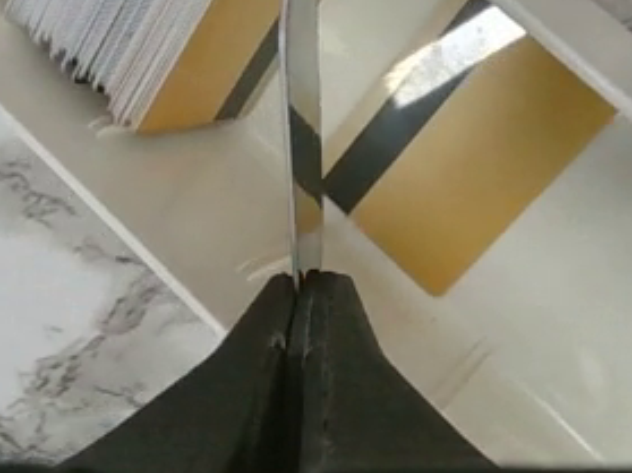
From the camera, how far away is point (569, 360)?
27.1cm

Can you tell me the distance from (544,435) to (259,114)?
4.93 inches

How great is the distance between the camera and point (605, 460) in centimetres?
27.3

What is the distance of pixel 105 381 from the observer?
0.35m

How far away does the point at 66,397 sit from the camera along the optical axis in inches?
14.10

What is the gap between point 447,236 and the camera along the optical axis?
279 millimetres

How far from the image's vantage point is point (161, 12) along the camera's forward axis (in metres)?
0.24

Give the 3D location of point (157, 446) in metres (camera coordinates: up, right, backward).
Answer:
(-0.017, -0.013, -0.083)

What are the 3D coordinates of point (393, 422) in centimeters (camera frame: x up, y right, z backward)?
(-1.6, 0.7, -8.9)

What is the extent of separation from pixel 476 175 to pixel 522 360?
54 mm

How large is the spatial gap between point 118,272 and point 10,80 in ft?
0.34

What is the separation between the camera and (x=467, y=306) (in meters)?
0.28

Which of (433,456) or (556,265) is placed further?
(556,265)

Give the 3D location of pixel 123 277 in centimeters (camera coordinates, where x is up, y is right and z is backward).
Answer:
(-1.3, -6.5, -33.6)

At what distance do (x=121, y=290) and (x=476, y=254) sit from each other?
0.13 m

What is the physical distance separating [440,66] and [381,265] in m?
0.06

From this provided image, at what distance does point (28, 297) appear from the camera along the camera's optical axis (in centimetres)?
35.6

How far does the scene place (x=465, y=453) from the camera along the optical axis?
0.266 feet

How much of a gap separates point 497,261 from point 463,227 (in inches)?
0.53
